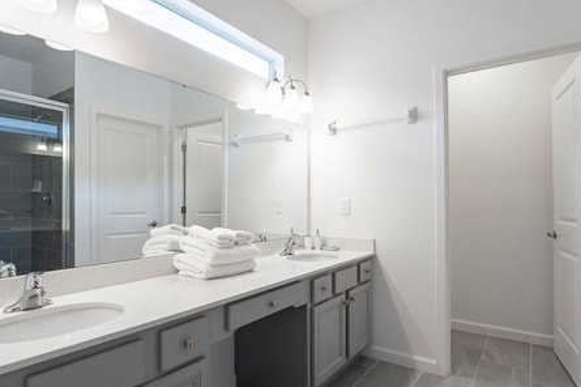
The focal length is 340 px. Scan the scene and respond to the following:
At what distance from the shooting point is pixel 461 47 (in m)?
2.30

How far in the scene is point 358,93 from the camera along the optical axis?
8.65ft

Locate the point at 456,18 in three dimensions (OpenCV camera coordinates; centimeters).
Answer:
(106, -112, 233)

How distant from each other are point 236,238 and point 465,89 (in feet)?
8.41

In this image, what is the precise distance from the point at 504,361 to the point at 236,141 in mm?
2401

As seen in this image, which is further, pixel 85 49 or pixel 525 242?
pixel 525 242

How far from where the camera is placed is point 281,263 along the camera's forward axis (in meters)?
2.11

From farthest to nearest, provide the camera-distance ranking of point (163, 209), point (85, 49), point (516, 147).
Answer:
point (516, 147)
point (163, 209)
point (85, 49)

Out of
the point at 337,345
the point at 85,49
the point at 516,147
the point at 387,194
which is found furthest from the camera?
the point at 516,147

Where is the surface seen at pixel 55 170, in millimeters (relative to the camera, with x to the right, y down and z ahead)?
(-925, -88, 1304)

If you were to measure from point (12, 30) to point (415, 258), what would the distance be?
2.41m

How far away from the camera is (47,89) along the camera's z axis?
130cm

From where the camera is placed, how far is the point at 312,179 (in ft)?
9.26

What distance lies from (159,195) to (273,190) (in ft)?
3.36

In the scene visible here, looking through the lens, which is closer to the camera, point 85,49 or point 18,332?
point 18,332

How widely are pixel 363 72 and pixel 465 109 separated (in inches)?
44.8

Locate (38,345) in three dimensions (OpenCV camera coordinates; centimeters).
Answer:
(-63, 38, 82)

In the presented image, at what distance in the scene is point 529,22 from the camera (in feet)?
6.94

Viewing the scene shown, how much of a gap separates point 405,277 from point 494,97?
177 centimetres

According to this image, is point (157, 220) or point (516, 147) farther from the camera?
point (516, 147)

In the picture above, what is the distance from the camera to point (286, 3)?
2.63m

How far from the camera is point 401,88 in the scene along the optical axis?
2465 mm

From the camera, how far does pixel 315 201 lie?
2.80m
